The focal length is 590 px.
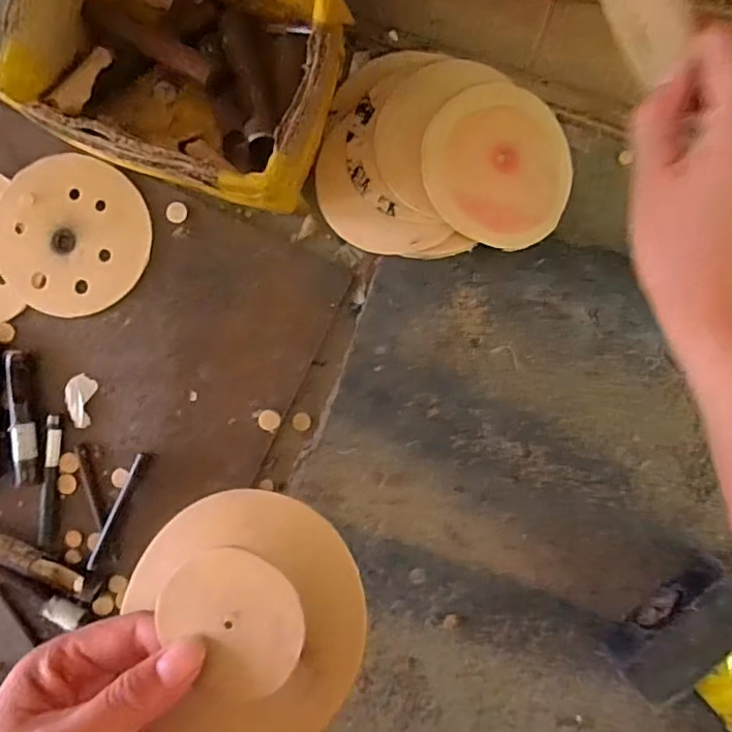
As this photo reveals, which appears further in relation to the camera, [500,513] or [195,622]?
[500,513]

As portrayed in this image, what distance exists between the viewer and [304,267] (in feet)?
1.321

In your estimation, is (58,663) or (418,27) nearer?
(58,663)

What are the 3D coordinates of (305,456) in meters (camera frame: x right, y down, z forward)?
(-0.041, 0.061, 0.400)

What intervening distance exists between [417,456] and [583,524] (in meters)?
0.120

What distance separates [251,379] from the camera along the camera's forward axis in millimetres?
399

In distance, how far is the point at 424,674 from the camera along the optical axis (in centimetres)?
40.5

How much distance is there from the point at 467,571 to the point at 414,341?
161 millimetres

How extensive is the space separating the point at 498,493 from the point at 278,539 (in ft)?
0.606

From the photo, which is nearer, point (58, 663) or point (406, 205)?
point (58, 663)

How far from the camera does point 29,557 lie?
397 mm

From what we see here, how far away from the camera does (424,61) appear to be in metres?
0.383

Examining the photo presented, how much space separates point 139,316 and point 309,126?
0.561ft

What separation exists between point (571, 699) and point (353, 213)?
1.154 ft

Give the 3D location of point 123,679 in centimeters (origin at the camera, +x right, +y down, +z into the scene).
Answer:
(-8.9, 11.6, 21.8)

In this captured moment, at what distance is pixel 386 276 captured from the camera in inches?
15.43

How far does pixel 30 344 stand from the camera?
40.6 centimetres

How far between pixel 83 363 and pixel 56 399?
3.2cm

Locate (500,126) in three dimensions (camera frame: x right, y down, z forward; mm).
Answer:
(86, -153, 378)

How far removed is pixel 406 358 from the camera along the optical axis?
0.395 metres

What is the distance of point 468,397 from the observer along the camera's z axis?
396 millimetres
